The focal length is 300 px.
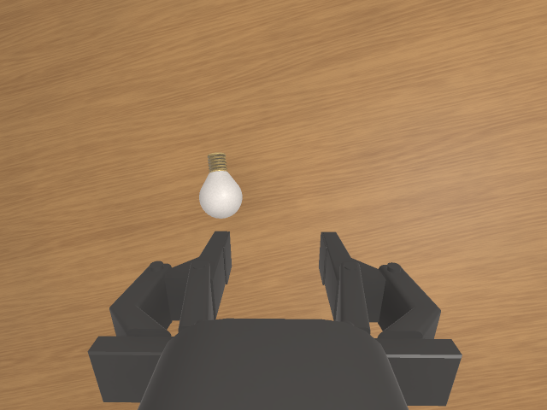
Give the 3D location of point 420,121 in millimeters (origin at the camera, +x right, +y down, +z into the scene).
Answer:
(94, -53, 192)

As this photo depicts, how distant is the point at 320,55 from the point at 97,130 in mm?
167

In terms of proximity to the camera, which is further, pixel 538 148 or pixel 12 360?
pixel 12 360

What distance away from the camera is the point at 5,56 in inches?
9.16

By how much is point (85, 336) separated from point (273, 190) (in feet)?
0.54

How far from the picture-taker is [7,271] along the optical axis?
218 mm

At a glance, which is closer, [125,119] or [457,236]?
[457,236]

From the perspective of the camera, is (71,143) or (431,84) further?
(71,143)

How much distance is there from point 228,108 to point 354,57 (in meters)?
0.09

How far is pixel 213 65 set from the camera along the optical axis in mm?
212

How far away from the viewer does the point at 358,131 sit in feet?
0.64

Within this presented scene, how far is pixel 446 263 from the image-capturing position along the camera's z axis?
0.602 feet

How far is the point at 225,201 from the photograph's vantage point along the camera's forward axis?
177mm

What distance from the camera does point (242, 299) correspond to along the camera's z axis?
0.644 ft

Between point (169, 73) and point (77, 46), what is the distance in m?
0.08

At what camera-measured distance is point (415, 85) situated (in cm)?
19.4

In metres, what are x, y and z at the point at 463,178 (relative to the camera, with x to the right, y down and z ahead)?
(0.118, -0.017, 0.186)
